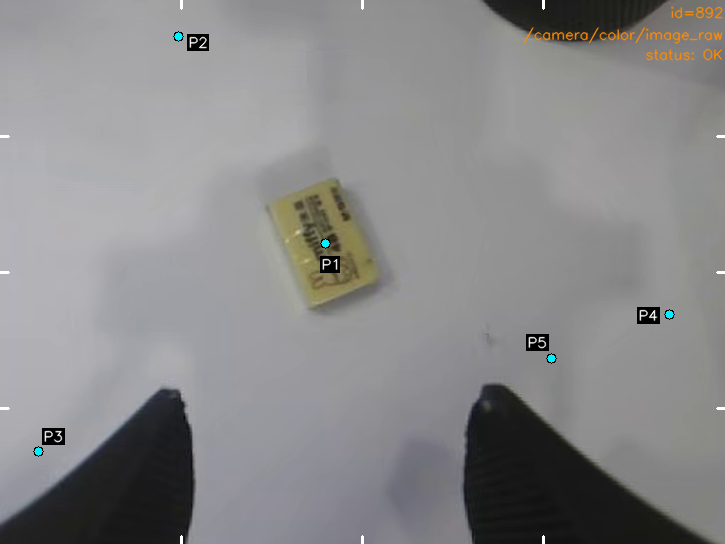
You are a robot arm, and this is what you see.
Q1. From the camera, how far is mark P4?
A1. Around 0.222 metres.

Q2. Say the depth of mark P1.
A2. Around 0.194 metres.

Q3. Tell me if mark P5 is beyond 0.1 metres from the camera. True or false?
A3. True.

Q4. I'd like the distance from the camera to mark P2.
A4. Around 0.205 metres.

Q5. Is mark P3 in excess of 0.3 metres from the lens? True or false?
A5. False.

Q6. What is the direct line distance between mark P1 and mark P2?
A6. Around 0.078 metres.

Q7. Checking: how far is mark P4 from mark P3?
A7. Around 0.189 metres.

